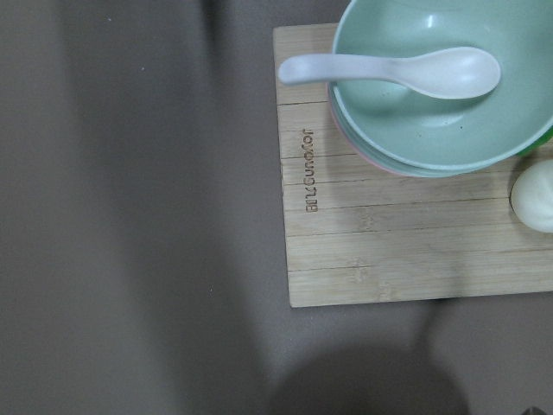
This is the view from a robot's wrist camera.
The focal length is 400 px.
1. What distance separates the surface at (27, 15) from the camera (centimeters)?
Maybe 34.6 centimeters.
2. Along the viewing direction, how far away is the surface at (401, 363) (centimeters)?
Estimated at 37.1 centimeters.
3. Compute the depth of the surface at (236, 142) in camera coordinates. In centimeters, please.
The camera is 35.3 centimeters from the surface at (236, 142).
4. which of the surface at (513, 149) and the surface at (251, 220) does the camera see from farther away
My answer is the surface at (251, 220).
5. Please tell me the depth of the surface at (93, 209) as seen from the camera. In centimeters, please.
About 36.0 centimeters.
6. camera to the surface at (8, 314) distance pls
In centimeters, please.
I'd estimate 37.0 centimeters.
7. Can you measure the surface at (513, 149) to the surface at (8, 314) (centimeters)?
Close to 43.1 centimeters.
